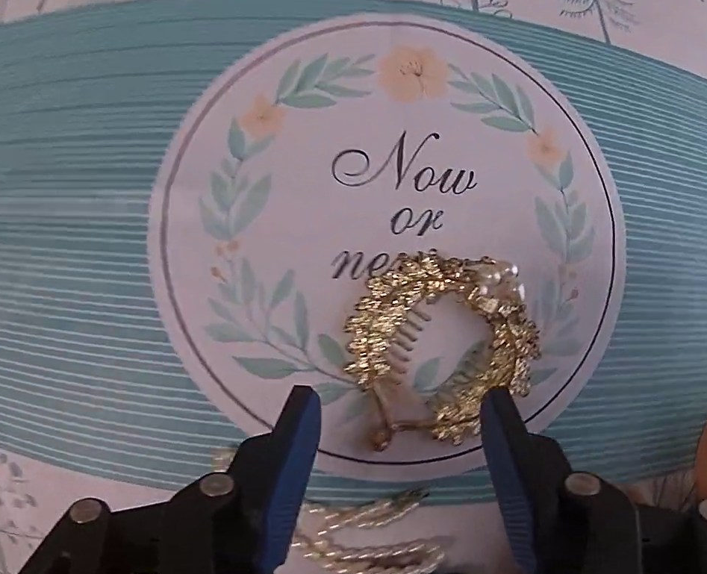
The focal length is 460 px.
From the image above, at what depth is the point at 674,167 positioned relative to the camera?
192mm

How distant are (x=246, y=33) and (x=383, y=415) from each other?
18.0 cm

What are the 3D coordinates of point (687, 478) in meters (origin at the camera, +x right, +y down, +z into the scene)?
(0.157, 0.095, 0.163)

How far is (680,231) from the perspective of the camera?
0.606ft

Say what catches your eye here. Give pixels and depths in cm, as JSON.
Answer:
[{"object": "gold leaf-shaped hair comb", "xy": [443, 347], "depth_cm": 16.9}]

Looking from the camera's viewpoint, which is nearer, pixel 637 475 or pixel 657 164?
pixel 637 475

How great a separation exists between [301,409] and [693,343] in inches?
7.34

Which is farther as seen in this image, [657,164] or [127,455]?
[657,164]

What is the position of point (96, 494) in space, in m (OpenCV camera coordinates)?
(-0.106, 0.083, 0.151)

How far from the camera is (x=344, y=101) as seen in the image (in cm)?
18.5

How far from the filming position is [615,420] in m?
0.167

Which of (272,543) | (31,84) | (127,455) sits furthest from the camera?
(31,84)

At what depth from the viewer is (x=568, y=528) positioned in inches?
2.66

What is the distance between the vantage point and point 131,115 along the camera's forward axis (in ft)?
0.588

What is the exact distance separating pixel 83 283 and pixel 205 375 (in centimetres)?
6.5

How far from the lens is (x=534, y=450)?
0.087 meters

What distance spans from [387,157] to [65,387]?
0.537 feet

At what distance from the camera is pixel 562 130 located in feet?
0.622
